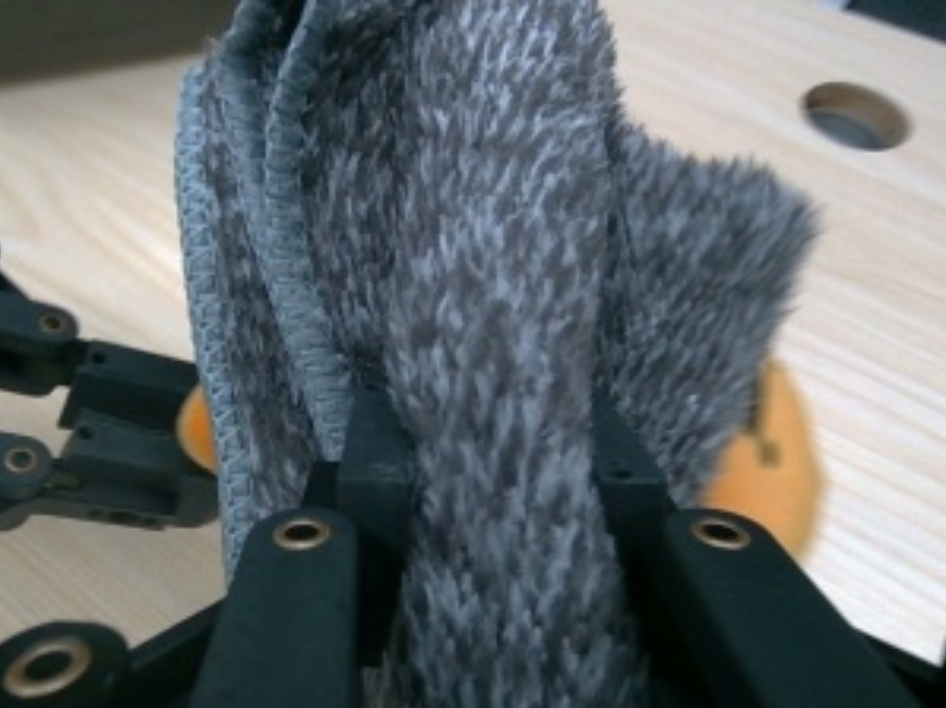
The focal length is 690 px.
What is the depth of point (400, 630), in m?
0.07
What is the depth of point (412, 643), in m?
0.07
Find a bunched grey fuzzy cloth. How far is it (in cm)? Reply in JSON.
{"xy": [488, 238], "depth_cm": 7.6}
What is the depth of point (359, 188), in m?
0.09
